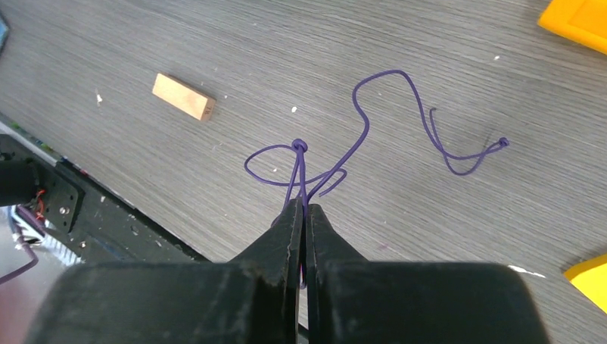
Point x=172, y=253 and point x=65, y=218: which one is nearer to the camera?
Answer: Point x=172, y=253
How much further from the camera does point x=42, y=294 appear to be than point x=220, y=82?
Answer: 0.149 m
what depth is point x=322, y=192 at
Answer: 0.308 m
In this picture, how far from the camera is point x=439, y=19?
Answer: 0.258 m
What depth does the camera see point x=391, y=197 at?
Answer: 0.283 m
